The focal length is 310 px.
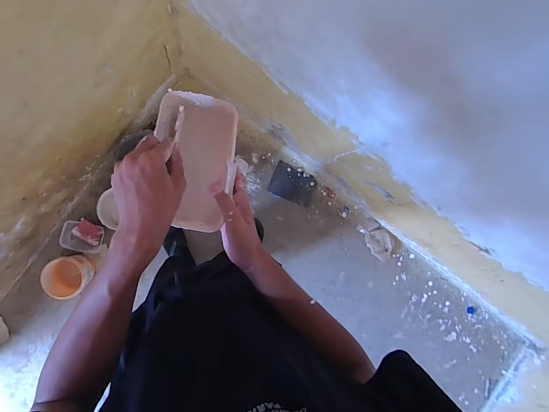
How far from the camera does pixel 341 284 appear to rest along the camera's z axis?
165.0 cm

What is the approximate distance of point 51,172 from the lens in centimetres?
98.3

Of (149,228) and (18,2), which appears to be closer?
(149,228)

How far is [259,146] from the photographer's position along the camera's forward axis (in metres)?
1.555

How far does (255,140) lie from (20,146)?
979 mm

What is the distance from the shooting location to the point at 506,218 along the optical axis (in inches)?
36.80

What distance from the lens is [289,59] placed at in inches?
34.89

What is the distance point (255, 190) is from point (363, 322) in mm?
888

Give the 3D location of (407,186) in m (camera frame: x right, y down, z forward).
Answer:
(0.450, -0.066, 1.118)

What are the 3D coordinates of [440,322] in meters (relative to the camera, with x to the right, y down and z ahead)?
(0.916, 0.649, 1.833)

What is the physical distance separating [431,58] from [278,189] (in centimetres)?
103.7

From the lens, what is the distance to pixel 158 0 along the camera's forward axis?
2.936 feet

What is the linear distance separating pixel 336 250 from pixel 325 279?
0.158 meters

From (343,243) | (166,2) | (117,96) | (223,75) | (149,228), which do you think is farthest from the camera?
(343,243)

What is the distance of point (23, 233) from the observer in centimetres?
106.5

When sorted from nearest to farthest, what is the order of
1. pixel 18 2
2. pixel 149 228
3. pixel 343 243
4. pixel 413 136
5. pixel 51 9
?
pixel 149 228
pixel 18 2
pixel 51 9
pixel 413 136
pixel 343 243

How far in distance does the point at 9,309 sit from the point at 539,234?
199.5 centimetres

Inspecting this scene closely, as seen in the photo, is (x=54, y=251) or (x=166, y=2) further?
(x=54, y=251)

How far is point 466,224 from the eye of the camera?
3.649 ft

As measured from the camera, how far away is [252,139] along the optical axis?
5.055 ft

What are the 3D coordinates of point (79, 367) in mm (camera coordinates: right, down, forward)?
(-225, 186, 343)

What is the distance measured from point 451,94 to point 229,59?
0.750 metres

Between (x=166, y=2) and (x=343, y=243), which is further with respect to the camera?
(x=343, y=243)
